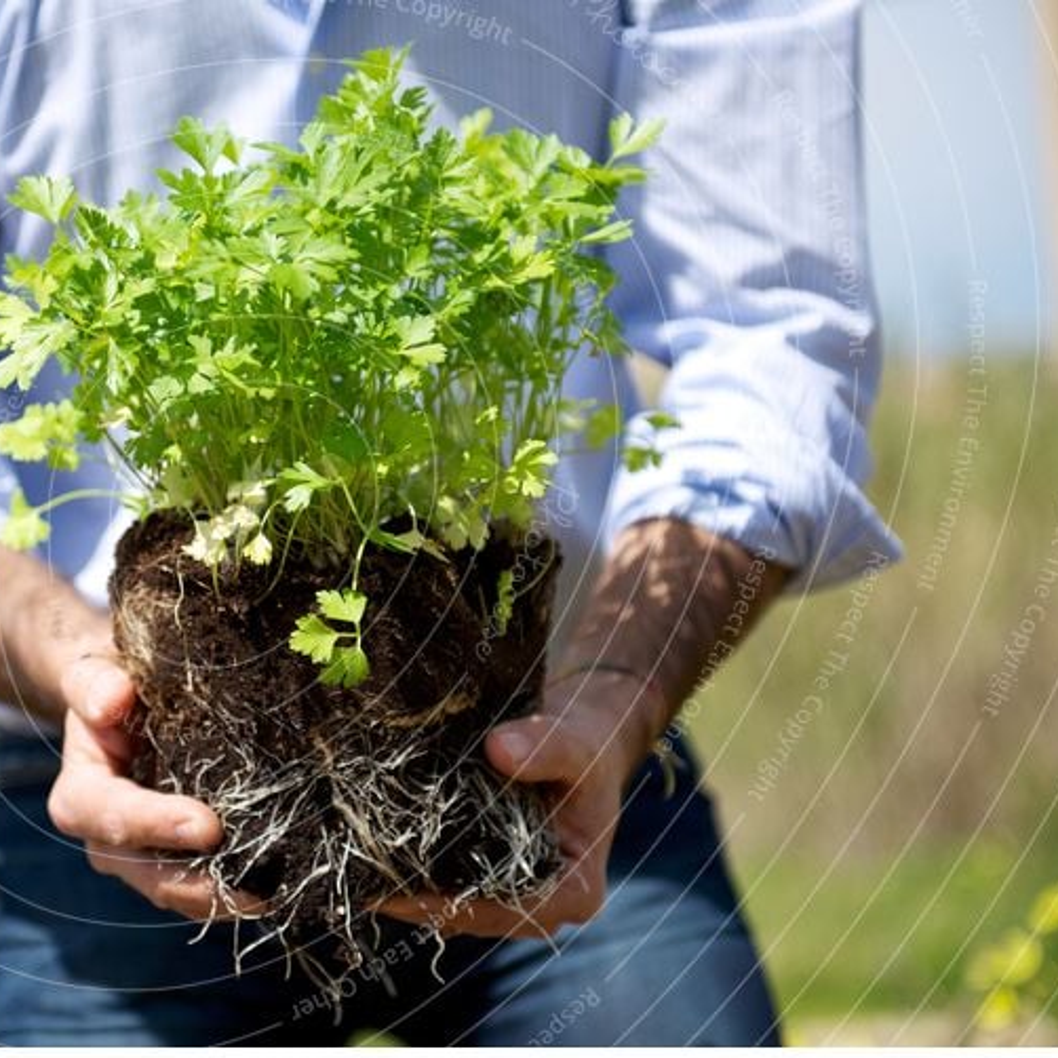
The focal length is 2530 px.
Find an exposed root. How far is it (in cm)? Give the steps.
Location: (338, 753)
Endpoints: (114, 614), (553, 871)
Apparent size = √((553 - 114)² + (871 - 614)²) = 509 px
Physical size ≈ 17.7 cm
Depth = focal length · physical size / apparent size = 2530 · 17.7 / 509 = 88.0 cm
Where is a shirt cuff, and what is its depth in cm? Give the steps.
Location: (759, 504)
Endpoints: (618, 475), (900, 544)
Apparent size = √((900 - 618)² + (544 - 475)²) = 290 px
Physical size ≈ 11.3 cm
Depth = focal length · physical size / apparent size = 2530 · 11.3 / 290 = 98.6 cm
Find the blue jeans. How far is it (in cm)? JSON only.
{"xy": [407, 981], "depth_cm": 103.1}
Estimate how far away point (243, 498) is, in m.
0.860
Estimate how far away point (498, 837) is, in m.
0.889
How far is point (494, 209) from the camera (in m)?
0.851
